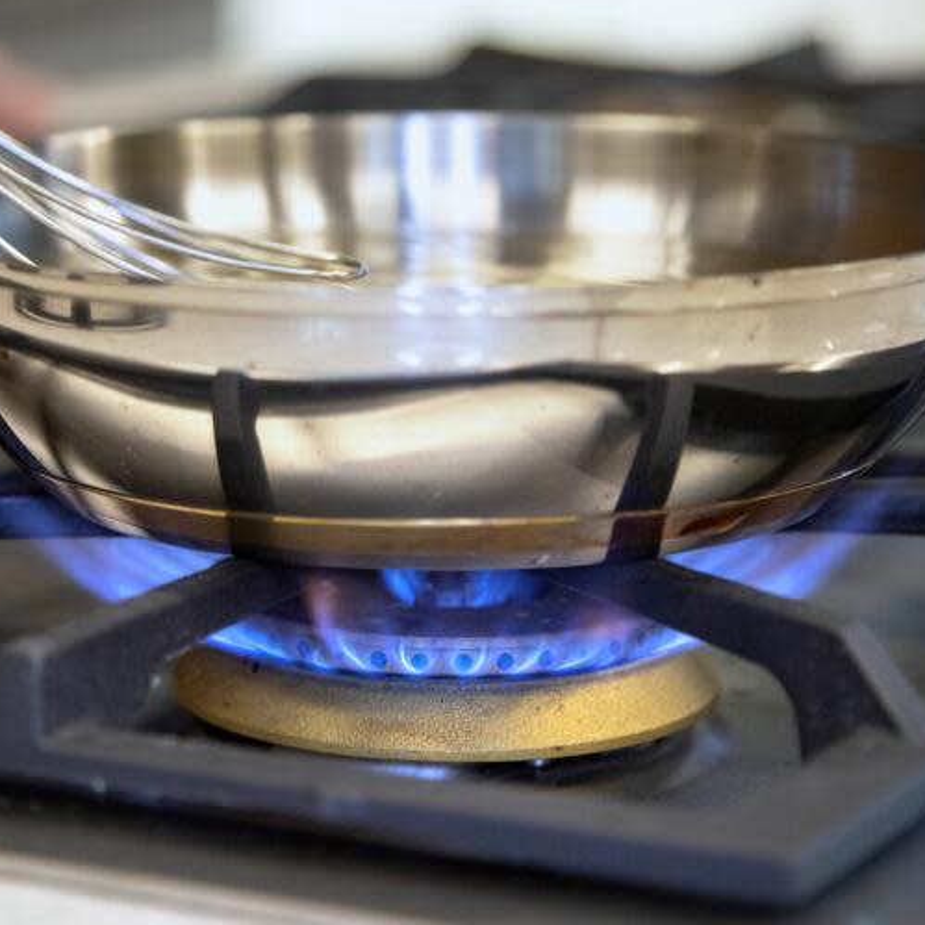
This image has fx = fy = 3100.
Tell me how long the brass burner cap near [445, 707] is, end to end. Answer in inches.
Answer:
3.4 inches
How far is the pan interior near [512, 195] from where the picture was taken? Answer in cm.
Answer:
65.5 centimeters
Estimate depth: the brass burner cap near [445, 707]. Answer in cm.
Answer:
50.3 centimeters
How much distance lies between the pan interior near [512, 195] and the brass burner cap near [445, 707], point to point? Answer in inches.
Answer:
7.1 inches
